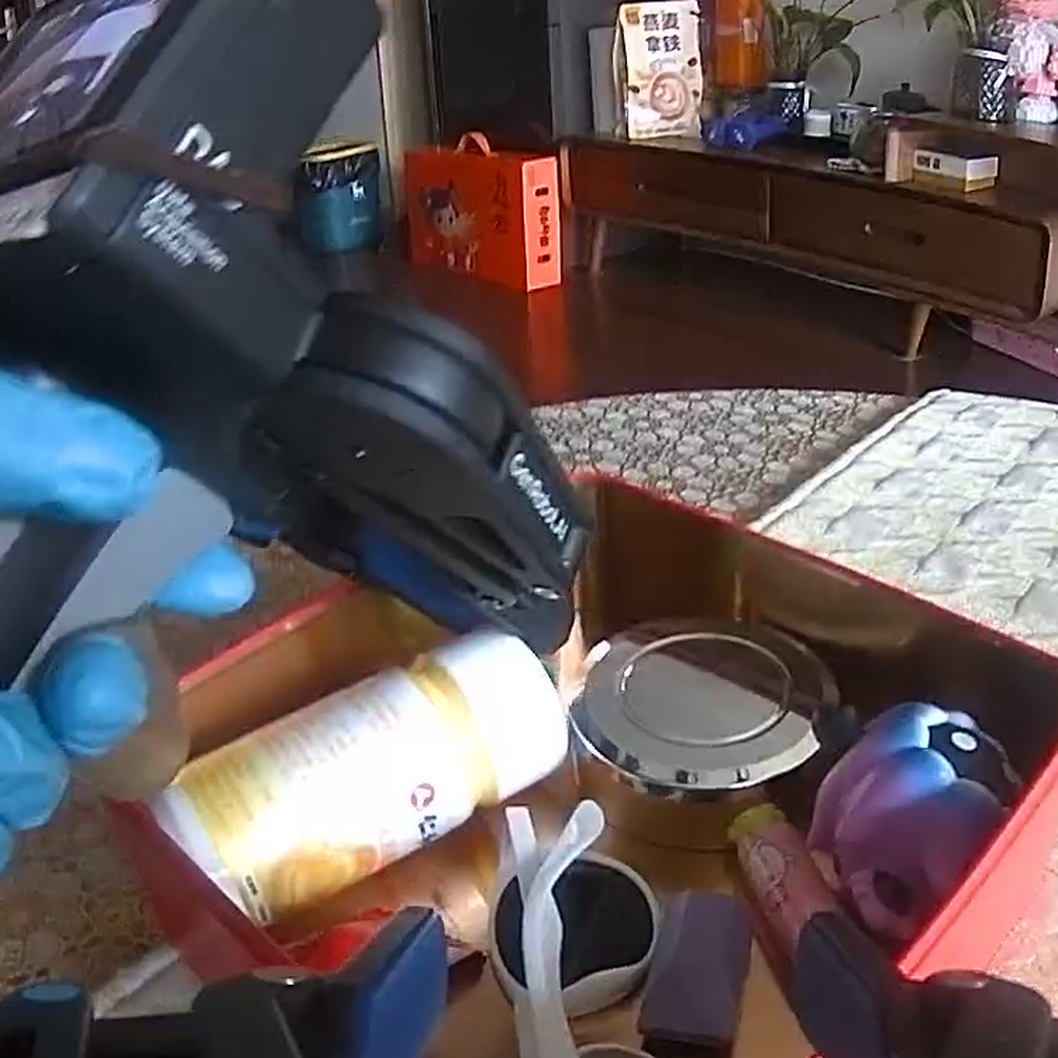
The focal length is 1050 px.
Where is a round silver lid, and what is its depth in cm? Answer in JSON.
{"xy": [699, 707], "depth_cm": 28.4}
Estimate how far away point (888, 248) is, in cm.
172.5
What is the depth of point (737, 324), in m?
1.977
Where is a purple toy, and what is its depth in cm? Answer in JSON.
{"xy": [917, 796], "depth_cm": 22.3}
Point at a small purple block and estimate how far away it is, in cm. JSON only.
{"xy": [699, 968], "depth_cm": 23.0}
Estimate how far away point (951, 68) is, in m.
1.690
